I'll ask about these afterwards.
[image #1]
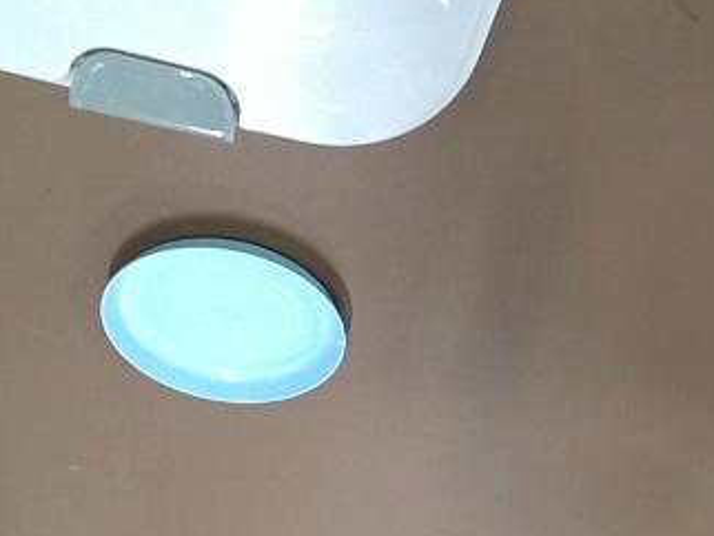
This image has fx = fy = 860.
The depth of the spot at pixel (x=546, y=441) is 80 cm.
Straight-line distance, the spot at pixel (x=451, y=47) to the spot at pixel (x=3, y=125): 35 cm.
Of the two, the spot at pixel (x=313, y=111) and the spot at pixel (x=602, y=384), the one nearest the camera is the spot at pixel (x=313, y=111).
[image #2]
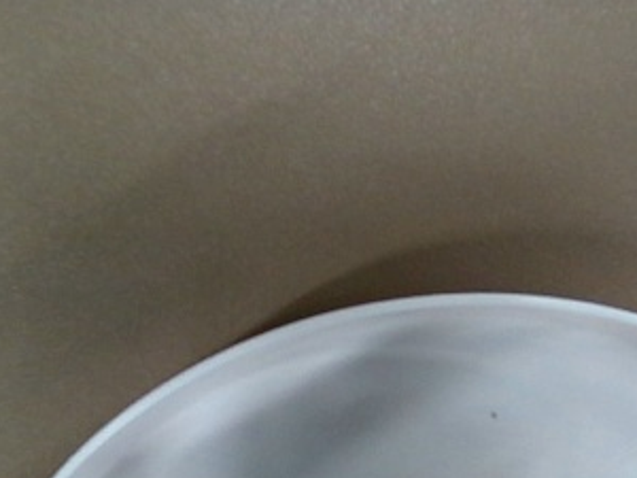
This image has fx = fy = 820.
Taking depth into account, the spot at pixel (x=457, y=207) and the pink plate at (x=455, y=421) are 4 cm apart.
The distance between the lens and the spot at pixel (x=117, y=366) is 15 cm.
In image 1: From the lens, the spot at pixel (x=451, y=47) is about 34 cm away.
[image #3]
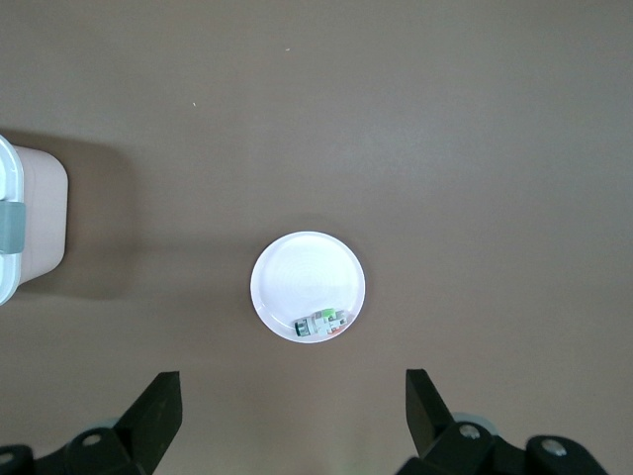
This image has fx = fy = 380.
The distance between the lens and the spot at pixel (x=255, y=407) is 67 cm.
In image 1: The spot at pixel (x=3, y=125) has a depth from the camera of 58 cm.
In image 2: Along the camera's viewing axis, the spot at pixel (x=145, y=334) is 15 cm out.
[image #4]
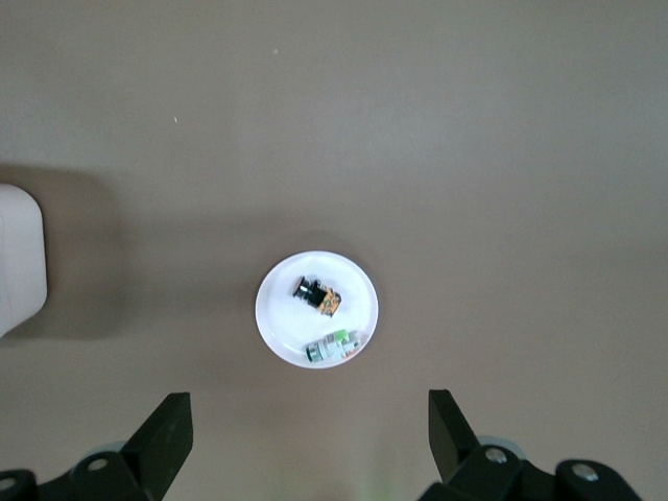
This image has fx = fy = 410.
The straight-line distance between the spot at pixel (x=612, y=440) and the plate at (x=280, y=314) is 62 cm.
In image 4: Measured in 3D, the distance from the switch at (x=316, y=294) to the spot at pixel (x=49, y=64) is 48 cm.
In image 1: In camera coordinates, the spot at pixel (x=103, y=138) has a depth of 58 cm.
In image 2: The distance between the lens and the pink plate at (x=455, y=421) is 15 cm.
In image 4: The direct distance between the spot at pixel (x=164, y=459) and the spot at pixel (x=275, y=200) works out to 49 cm.
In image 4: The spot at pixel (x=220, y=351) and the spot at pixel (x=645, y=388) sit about 71 cm from each other.
